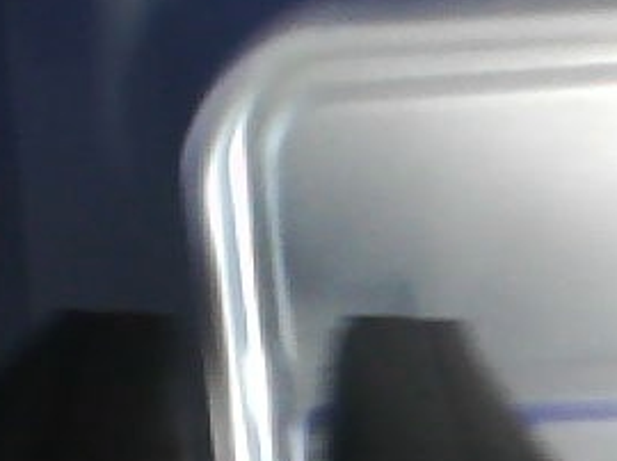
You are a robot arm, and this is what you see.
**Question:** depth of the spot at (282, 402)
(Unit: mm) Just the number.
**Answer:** 134

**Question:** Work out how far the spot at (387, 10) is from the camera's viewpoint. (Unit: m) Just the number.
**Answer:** 0.123

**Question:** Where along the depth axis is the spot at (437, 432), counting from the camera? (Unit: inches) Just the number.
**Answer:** 3.6

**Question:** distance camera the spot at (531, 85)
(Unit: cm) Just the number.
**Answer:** 12.5

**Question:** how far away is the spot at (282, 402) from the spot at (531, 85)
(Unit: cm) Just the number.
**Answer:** 4.6

